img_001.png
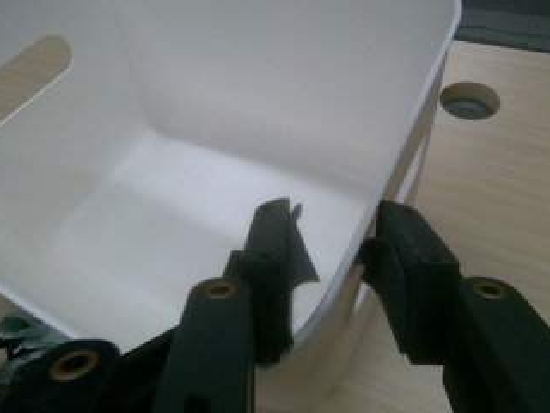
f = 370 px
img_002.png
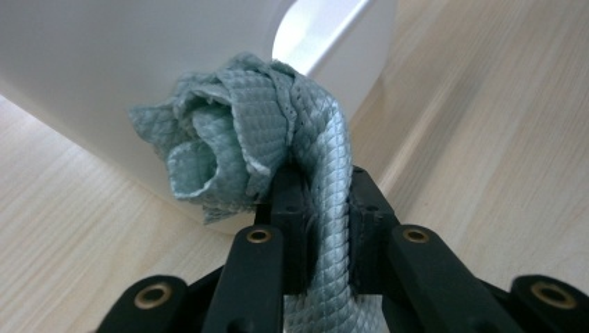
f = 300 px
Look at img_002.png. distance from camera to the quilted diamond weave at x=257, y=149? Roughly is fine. roughly 0.09 m
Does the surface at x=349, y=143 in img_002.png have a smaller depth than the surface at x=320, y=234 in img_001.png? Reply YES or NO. YES
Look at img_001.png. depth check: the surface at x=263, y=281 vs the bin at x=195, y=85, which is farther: the bin at x=195, y=85
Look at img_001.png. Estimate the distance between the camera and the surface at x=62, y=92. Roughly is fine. roughly 0.28 m
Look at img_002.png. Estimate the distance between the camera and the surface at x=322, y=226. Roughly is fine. roughly 0.08 m
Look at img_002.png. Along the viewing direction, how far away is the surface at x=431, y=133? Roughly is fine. roughly 0.19 m
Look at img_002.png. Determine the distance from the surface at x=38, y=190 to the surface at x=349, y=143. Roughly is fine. roughly 0.24 m
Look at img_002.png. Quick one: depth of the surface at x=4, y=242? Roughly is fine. roughly 0.20 m
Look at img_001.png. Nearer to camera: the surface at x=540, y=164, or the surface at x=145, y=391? the surface at x=145, y=391
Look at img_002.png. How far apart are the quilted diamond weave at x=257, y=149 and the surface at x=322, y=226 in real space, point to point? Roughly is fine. roughly 0.03 m
